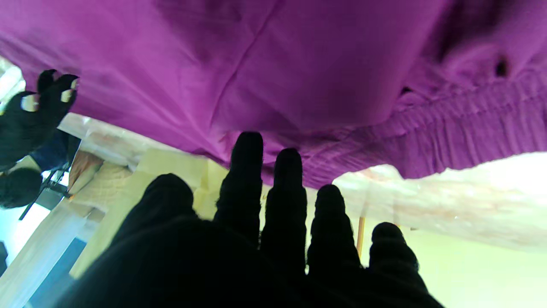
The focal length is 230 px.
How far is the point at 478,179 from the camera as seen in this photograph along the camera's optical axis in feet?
0.597

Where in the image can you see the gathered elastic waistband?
(470, 128)

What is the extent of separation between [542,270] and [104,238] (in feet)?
2.326

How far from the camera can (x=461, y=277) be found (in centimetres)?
35.9

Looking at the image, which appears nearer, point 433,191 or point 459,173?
point 459,173

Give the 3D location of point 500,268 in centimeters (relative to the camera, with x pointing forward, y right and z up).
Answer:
(33.6, 33.0, -17.2)

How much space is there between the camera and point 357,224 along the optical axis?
49.3 centimetres

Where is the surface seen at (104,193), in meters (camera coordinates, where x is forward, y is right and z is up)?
(0.894, -0.659, -0.163)

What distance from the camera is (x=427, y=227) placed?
386 mm

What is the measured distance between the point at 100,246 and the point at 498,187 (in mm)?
594

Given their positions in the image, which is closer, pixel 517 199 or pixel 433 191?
pixel 517 199

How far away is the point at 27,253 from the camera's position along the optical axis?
2.504ft

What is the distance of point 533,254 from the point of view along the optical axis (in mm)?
318

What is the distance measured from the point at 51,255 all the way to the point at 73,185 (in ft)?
0.809

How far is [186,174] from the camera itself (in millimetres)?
443

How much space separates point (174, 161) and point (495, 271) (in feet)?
1.855

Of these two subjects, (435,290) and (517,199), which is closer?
(517,199)

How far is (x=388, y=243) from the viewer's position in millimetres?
110
